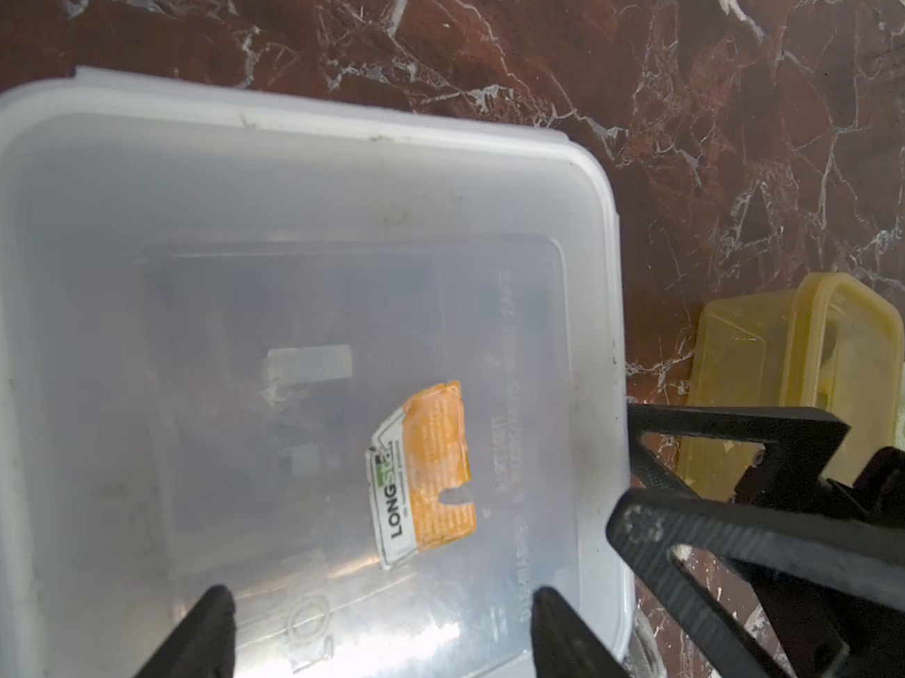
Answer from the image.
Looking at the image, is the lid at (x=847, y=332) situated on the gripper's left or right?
Right
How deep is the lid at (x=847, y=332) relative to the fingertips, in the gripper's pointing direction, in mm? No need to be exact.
Approximately 195 mm
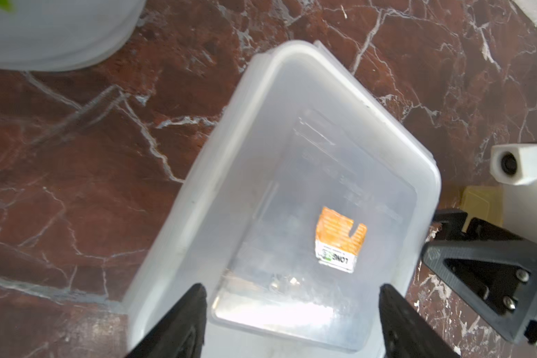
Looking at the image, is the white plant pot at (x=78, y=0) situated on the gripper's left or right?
Left
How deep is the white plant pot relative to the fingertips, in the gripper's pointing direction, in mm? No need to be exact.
Approximately 18 mm
